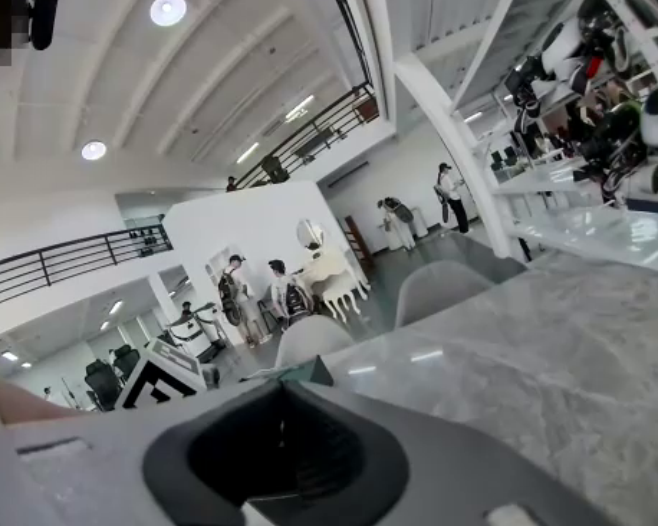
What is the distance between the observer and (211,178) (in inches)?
278.54

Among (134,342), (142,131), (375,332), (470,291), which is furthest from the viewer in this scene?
(134,342)

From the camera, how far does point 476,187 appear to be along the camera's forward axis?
209.4 cm

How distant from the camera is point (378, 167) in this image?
555.8cm

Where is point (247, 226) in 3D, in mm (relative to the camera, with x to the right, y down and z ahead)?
(-1584, -744, 4045)

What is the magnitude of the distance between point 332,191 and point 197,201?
3561 millimetres

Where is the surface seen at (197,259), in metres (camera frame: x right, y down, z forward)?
(-3.143, -0.112, 4.590)

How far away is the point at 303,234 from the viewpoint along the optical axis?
3817 mm

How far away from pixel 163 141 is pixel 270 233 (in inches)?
209.27

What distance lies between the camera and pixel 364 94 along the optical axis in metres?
4.487

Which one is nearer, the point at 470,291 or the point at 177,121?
the point at 470,291

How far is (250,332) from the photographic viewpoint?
395.7cm

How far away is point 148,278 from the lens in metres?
4.013

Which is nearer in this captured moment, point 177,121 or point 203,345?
point 203,345

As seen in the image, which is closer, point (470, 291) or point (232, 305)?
point (470, 291)

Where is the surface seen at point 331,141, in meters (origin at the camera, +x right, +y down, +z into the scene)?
(0.140, -3.038, 5.127)

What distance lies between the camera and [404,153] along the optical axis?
5.344m

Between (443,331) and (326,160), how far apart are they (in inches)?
199.94

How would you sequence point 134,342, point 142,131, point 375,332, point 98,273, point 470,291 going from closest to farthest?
point 470,291 < point 375,332 < point 98,273 < point 142,131 < point 134,342

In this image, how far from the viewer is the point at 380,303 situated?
3038mm

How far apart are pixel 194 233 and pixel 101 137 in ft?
13.241

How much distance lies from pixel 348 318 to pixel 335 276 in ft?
2.324

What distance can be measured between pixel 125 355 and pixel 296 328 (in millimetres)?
4191
